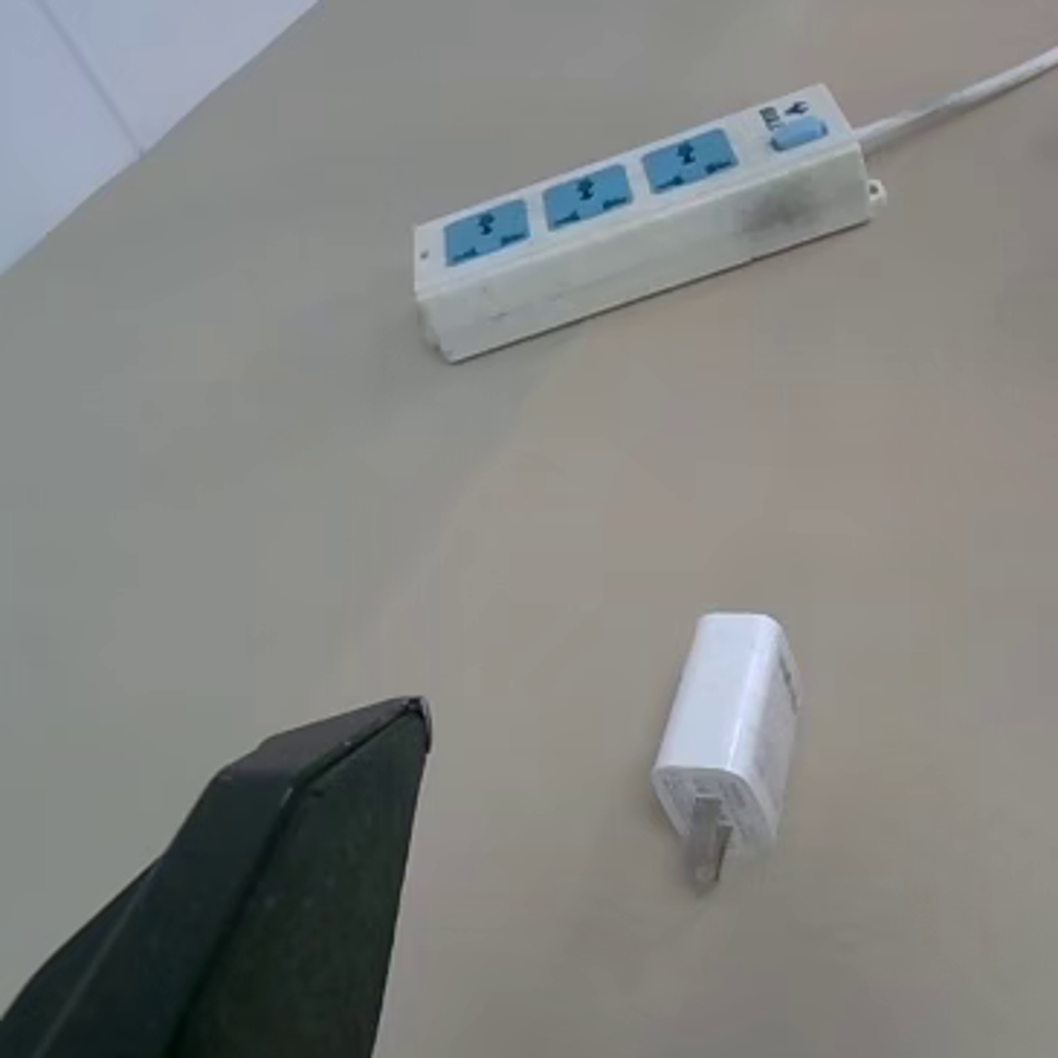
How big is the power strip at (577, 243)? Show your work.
Physical size ≈ 16.7 cm
Endpoints: (418, 298), (859, 146)
Size in pixels = sqrt((859 - 418)^2 + (298 - 146)^2) = 466 px
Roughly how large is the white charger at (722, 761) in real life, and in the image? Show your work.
Physical size ≈ 6.4 cm
Endpoints: (702, 885), (747, 616)
Size in pixels = sqrt((747 - 702)^2 + (885 - 616)^2) = 273 px
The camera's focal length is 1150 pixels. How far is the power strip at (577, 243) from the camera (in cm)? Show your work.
Depth = focal length * physical size / size in pixels = 1150 * 16.7 / 466 = 41.2 cm
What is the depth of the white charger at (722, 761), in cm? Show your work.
Depth = focal length * physical size / size in pixels = 1150 * 6.4 / 273 = 27.0 cm
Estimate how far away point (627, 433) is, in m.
0.382
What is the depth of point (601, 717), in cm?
30.5
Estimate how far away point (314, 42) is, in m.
0.709
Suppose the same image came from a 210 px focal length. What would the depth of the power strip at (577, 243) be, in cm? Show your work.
Depth = focal length * physical size / size in pixels = 210 * 16.7 / 466 = 7.5 cm
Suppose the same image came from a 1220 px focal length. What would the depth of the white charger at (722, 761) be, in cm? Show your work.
Depth = focal length * physical size / size in pixels = 1220 * 6.4 / 273 = 28.6 cm
